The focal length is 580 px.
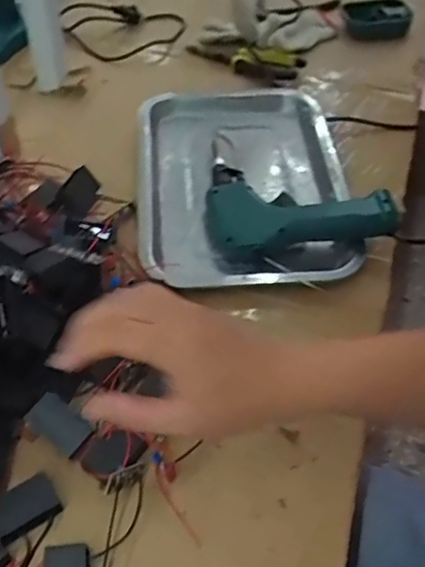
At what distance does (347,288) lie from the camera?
54.0 centimetres

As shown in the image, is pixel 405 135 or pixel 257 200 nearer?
pixel 257 200

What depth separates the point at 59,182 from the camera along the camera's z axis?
0.612 metres

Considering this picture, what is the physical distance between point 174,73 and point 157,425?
631 mm

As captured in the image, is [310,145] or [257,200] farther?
[310,145]

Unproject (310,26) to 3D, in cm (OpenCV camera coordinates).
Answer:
(13.5, -35.6, 85.0)

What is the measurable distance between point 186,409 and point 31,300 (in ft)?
0.620

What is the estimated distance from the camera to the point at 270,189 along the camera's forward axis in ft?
2.098

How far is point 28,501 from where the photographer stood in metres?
0.397

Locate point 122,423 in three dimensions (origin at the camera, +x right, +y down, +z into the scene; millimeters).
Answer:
(-52, 80, 322)

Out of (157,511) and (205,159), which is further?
(205,159)

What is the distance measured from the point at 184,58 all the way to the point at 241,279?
435 millimetres

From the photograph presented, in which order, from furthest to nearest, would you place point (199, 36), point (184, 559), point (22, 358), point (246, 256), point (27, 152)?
point (199, 36), point (27, 152), point (246, 256), point (22, 358), point (184, 559)

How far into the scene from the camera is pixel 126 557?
0.382 metres

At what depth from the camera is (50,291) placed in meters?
0.459

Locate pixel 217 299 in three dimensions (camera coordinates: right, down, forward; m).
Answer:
(0.004, 0.015, 0.528)

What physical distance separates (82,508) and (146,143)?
411 millimetres

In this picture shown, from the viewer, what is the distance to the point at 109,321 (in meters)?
0.316

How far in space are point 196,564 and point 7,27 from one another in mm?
768

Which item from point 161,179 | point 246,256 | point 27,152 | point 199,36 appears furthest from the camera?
point 199,36

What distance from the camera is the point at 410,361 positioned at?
392 millimetres

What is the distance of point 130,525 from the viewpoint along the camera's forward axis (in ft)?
1.299

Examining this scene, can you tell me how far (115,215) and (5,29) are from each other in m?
0.421
